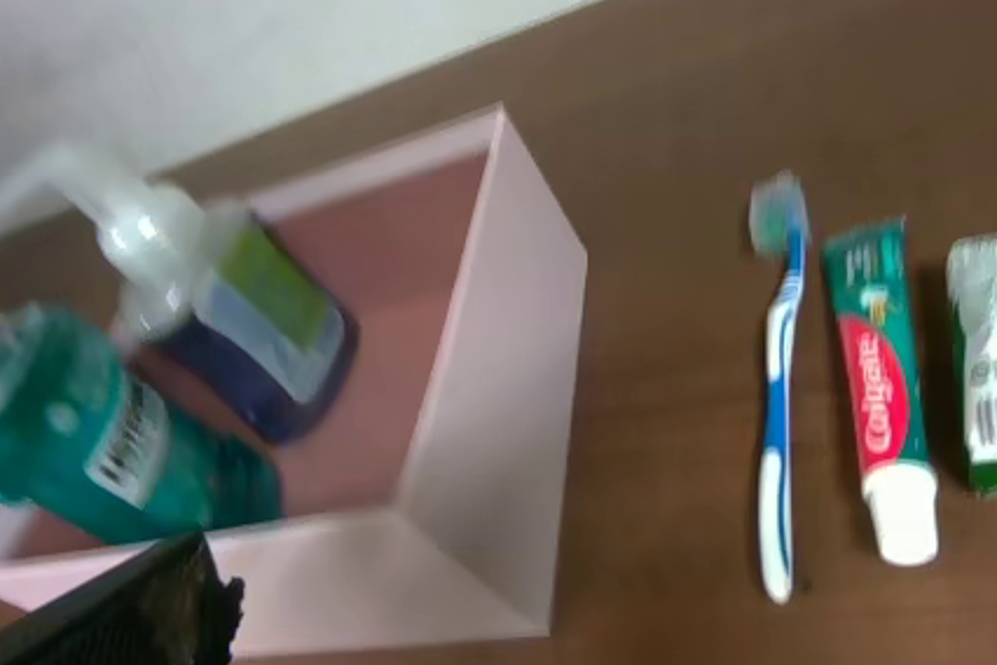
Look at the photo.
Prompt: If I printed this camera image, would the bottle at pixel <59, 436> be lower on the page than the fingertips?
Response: no

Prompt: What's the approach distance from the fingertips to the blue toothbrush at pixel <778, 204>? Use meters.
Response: 0.252 m

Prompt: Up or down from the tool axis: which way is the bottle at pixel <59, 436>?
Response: down

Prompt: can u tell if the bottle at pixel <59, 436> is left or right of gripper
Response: left

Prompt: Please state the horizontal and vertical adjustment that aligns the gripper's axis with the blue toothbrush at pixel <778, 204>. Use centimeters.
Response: 8.6 cm right and 3.2 cm down

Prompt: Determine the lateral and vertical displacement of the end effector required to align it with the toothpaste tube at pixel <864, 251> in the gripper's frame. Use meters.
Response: 0.111 m right and 0.038 m down

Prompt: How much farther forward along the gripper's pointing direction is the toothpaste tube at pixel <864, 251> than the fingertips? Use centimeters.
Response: 21.0 cm

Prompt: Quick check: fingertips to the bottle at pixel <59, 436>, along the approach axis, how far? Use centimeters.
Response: 14.4 cm

